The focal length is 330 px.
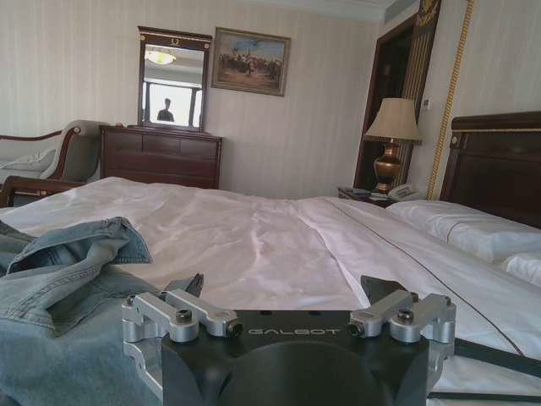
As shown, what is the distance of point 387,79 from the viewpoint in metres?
3.691

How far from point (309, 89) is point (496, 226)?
9.206ft

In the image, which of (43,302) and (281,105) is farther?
(281,105)

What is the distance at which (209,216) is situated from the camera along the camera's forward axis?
4.231 ft

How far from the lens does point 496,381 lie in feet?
1.567

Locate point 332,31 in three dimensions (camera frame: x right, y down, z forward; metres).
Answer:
(0.742, -1.932, 3.671)

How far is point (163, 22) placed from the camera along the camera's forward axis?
11.452ft

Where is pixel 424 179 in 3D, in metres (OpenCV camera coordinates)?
(1.217, -0.192, 2.526)

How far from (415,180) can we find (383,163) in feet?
1.015

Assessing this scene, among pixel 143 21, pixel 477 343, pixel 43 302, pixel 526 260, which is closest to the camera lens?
pixel 43 302

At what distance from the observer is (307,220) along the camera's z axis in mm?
1383

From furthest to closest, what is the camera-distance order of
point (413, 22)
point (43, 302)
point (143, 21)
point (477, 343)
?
1. point (143, 21)
2. point (413, 22)
3. point (477, 343)
4. point (43, 302)

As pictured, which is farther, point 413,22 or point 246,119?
point 246,119

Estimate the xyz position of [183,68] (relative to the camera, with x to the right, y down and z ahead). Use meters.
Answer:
(-0.901, -1.474, 3.575)

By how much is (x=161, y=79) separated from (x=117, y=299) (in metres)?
3.585

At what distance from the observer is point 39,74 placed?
11.475 feet

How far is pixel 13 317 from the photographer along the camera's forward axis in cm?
32.7

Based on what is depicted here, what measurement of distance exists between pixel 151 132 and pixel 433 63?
2.538m

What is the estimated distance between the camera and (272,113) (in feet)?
12.489

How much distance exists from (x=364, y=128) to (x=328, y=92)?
1.945ft

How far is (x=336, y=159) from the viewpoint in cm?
399.5

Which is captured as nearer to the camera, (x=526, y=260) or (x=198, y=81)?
(x=526, y=260)

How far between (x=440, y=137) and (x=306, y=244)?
6.073 ft
